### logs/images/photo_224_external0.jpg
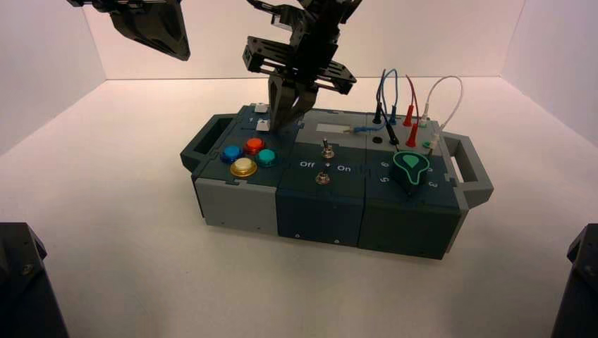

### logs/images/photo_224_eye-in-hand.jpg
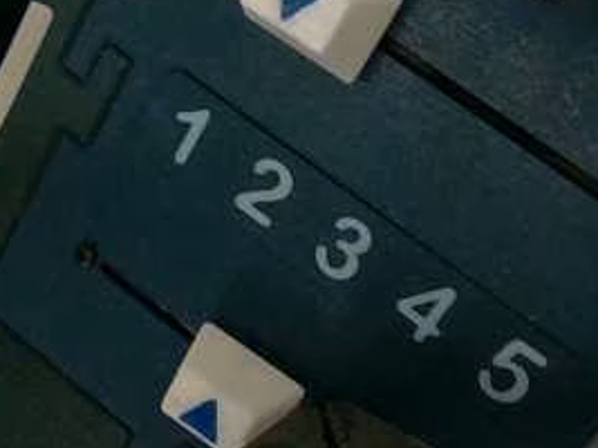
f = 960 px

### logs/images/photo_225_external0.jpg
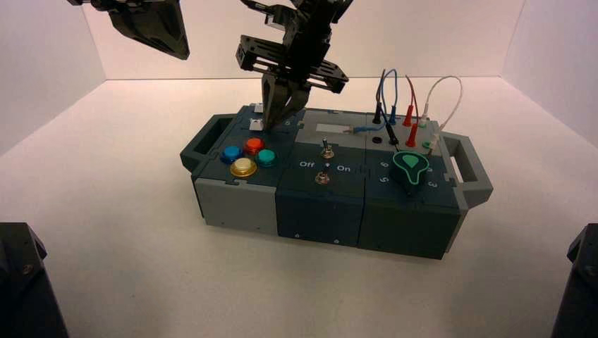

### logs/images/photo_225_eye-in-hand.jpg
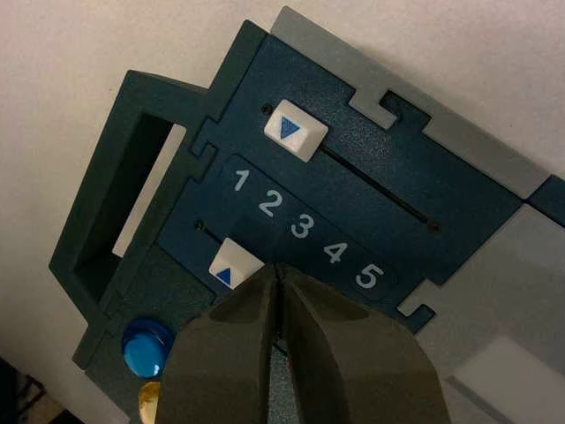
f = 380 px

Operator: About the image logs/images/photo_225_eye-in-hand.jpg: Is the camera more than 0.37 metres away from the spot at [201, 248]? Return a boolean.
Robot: False
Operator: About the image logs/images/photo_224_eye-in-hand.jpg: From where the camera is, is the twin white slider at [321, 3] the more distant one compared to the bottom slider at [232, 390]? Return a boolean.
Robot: False
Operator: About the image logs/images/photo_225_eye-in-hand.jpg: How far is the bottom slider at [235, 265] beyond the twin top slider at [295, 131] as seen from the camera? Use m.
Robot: 0.027
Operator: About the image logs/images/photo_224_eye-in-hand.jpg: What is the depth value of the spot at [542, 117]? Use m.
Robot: 0.132
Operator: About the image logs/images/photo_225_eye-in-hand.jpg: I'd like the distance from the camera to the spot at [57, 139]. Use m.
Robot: 0.281
